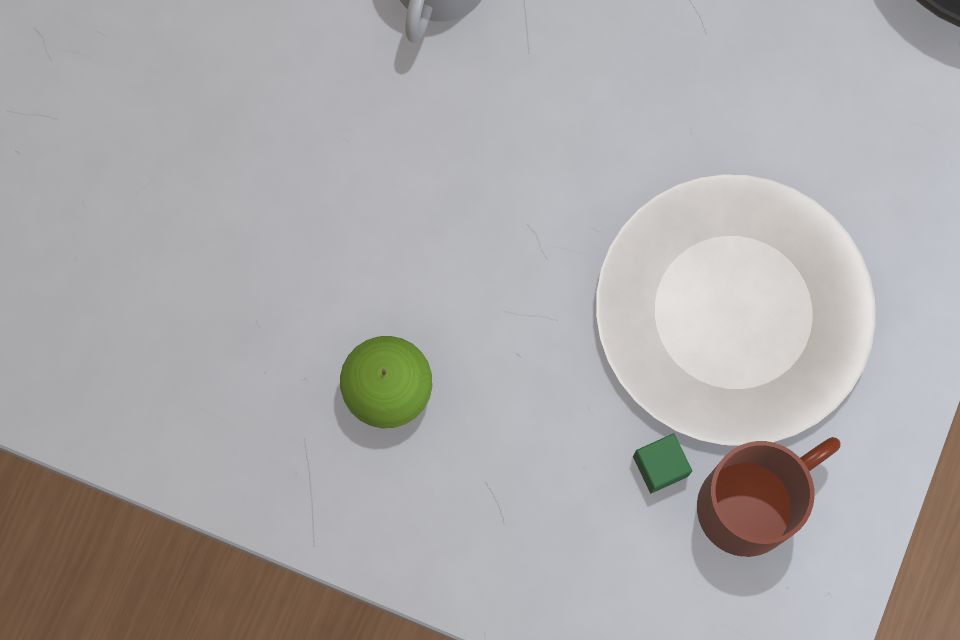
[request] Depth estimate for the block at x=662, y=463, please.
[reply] 1.26 m
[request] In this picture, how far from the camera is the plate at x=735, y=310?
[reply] 1.31 m
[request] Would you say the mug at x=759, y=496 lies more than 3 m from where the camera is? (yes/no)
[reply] no
